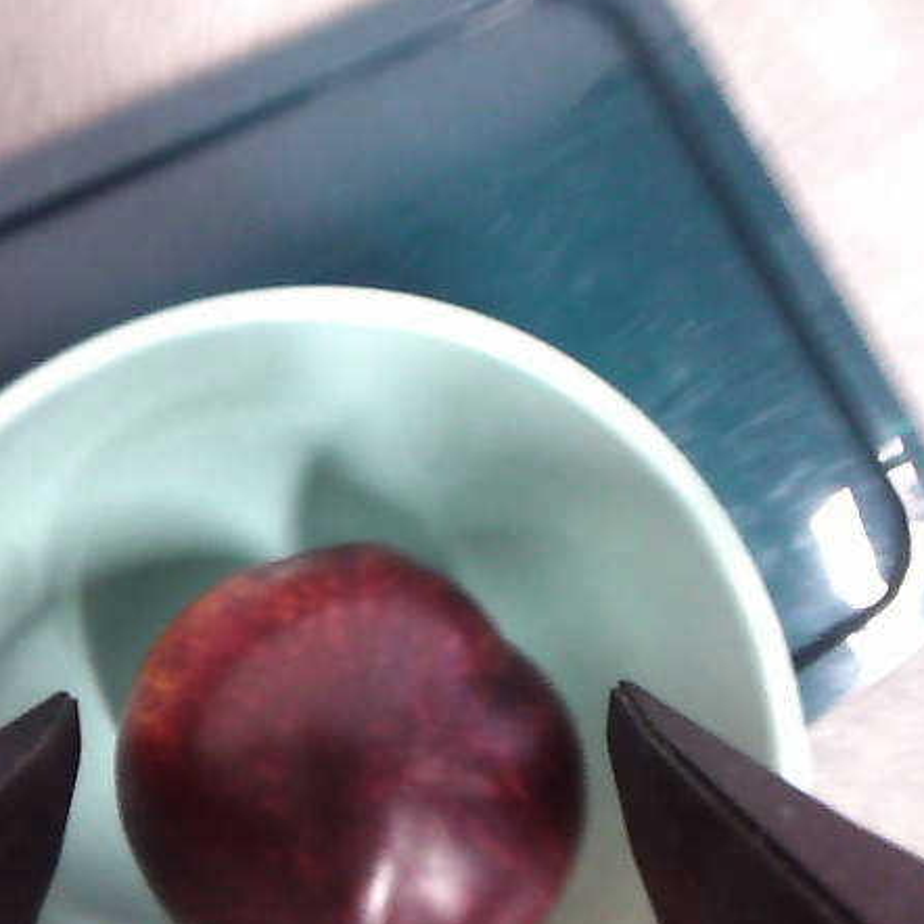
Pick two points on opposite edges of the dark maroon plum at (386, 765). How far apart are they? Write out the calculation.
True size ≈ 5.8 cm
Edge pixels: (118, 765), (580, 765)
Apparent size = 580 - 118 = 462 px
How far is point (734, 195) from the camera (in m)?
0.198
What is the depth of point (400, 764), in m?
0.107
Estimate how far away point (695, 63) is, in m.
0.199
